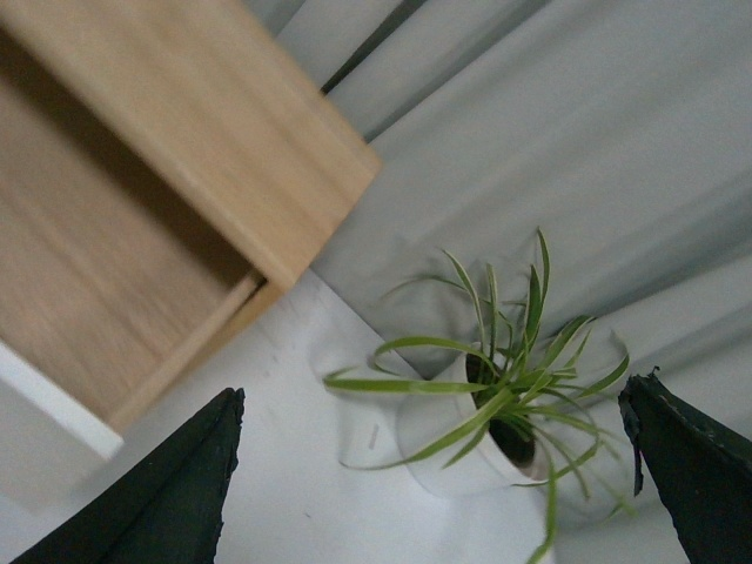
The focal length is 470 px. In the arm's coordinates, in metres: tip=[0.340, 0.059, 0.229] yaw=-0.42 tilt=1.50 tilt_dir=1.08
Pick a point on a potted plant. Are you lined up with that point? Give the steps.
Potted plant: pixel (518, 378)
Where the gripper would land if it went straight down: (167, 550)
Gap right in the image ≈ 0.310 m
Gap up in the image ≈ 0.282 m
Image right, in the arm's axes = (cos(yaw), sin(yaw)) = (cos(-0.42), sin(-0.42)) = (0.913, -0.408)
Image up, in the arm's axes = (-sin(yaw), cos(yaw)) = (0.408, 0.913)
Move = gap right · image right + gap up · image up = 0.310 · (0.913, -0.408) + 0.282 · (0.408, 0.913) = (0.398, 0.131) m
Goal = tip + move = (0.340, 0.059) + (0.398, 0.131) = (0.738, 0.190) m
Length of the move = √(0.398² + 0.131²) = 0.419 m
Lined up (within 0.02 m)? 0.419 ≥ 0.02, so no
